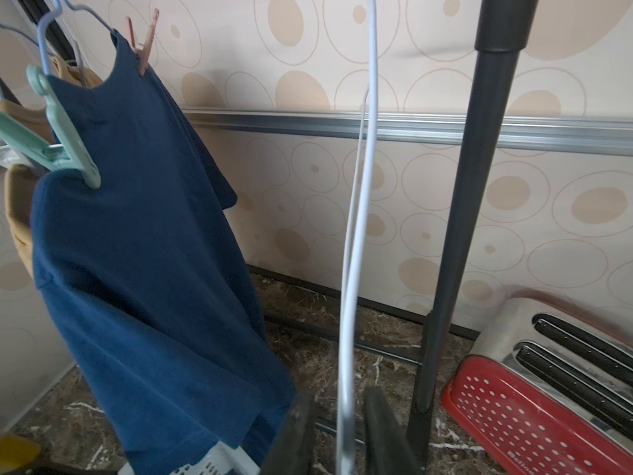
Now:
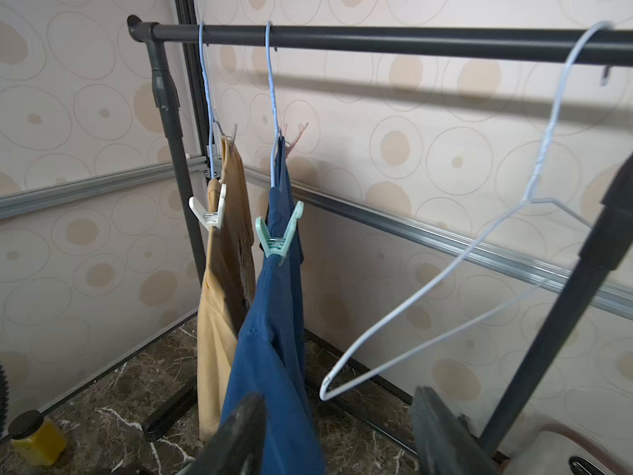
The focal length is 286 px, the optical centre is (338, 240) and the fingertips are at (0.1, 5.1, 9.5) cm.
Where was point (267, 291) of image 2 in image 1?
[43, 218]
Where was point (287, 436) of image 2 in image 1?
[179, 385]
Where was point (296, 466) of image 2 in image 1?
[205, 412]
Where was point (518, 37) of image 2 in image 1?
out of view
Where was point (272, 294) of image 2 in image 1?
[61, 222]
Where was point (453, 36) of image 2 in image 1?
out of view
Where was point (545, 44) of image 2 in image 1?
out of view
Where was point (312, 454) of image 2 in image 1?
[221, 395]
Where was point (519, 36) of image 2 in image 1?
out of view
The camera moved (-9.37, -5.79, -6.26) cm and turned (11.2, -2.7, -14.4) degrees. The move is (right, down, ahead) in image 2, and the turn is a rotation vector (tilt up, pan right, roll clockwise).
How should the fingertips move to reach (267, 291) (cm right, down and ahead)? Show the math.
Match in image 1: (43, 218)
Lens distortion: small
Without the rotation = (43, 218) rotated by (-11.2, 2.7, 14.4) degrees = (82, 206)
Shift in x = 82 - 267 = -185 px
Pixels from centre = 82 - 338 = -256 px
Depth = (focal length * move right - pixels from centre * move ahead) / shift = (286 * (-9.37) - (-256) * (-6.26)) / (-185) = (-2679.82 - 1602.56) / (-185) = -4282.38 / (-185) = 23.1 cm
Right of the camera ~ -5.8 cm
Down from the camera ~ 3.9 cm
Offset = (right, down, depth) - fingertips = (-5.8, 3.9, 23.1) - (0.1, 5.1, 9.5) = (-5.9, -1.2, 13.6) cm
Between the fingers? no
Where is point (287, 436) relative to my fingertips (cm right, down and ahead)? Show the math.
Match in image 1: (179, 385)
Lens distortion: small
Without the rotation = (179, 385) rotated by (-11.2, 2.7, 14.4) degrees = (139, 408)
Shift in x = 139 - 287 = -148 px
Pixels from centre = 139 - 338 = -199 px
Depth = (focal length * move right - pixels from centre * move ahead) / shift = (286 * (-9.37) - (-199) * (-6.26)) / (-148) = (-2679.82 - 1245.74) / (-148) = -3925.56 / (-148) = 26.5 cm
Right of the camera ~ -4.8 cm
Down from the camera ~ 16.9 cm
Offset = (right, down, depth) - fingertips = (-4.8, 16.9, 26.5) - (0.1, 5.1, 9.5) = (-4.9, 11.8, 17.0) cm
Between the fingers? no
